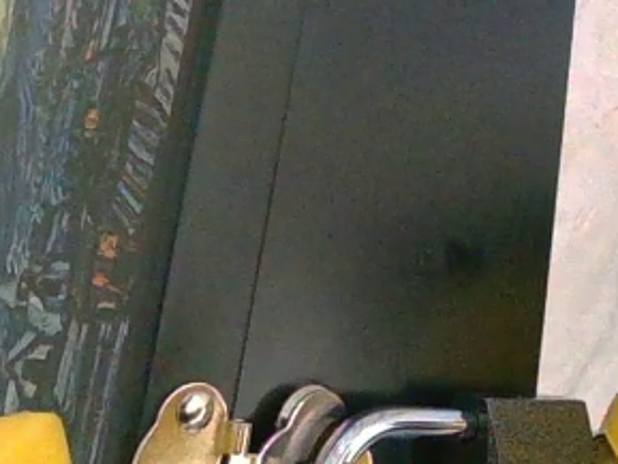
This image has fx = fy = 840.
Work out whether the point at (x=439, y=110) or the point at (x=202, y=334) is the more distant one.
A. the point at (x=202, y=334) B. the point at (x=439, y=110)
B
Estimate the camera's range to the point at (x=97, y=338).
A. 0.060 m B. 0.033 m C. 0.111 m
C
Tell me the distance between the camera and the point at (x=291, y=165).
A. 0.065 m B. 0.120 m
B
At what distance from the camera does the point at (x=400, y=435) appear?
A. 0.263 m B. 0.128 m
B
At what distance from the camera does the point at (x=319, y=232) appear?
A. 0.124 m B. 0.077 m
A
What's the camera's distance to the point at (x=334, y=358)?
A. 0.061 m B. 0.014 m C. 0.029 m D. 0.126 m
D
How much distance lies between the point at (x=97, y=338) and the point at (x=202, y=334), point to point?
0.013 m
